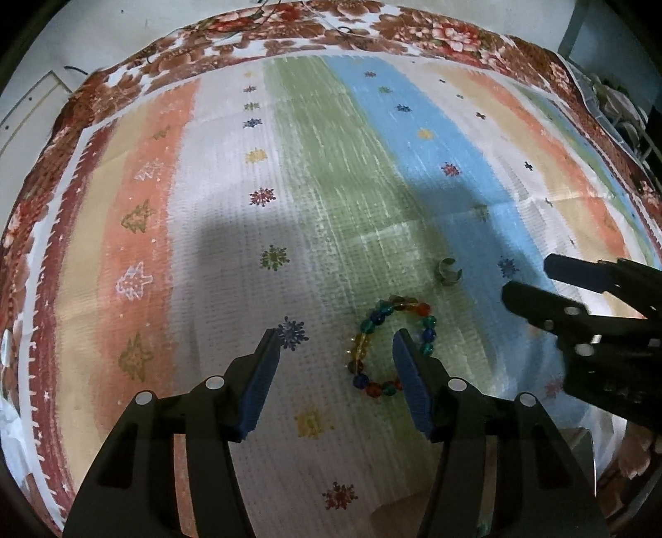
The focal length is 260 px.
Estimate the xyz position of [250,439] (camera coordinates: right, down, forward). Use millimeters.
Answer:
(-54, 105, 129)

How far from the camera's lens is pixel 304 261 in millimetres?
184

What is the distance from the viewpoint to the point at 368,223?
7.90 inches

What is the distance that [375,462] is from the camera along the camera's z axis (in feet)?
0.420

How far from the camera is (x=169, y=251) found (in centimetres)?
18.2

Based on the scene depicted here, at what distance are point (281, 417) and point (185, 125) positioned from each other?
1.157 feet

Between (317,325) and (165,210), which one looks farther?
(165,210)

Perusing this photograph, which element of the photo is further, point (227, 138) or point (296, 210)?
point (227, 138)

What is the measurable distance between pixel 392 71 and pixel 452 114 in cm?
15.3

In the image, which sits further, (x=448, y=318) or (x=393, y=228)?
(x=393, y=228)

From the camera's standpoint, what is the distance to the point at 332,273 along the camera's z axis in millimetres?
181

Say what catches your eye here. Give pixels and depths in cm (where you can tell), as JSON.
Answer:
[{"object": "striped cloth", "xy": [314, 174], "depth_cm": 22.0}, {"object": "small open metal ring", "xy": [448, 271]}]

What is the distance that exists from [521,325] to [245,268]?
0.746 feet

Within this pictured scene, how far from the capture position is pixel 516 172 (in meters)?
0.243

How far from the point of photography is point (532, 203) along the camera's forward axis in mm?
224

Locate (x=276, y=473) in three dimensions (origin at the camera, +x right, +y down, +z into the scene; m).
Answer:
(-0.037, 0.126, 0.120)

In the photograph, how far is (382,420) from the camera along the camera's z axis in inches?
5.51

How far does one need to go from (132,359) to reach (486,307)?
0.283 m
